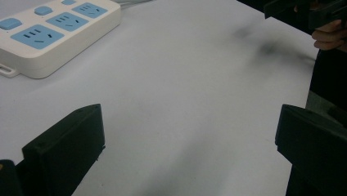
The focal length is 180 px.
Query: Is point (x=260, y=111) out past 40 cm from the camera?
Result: No
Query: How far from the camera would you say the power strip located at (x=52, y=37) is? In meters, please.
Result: 0.186 m
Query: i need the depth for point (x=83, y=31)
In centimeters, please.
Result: 20.9 cm
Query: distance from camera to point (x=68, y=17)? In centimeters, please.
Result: 21.5 cm
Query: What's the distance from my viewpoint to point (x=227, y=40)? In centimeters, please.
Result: 34.6 cm
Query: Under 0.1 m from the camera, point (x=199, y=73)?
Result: No
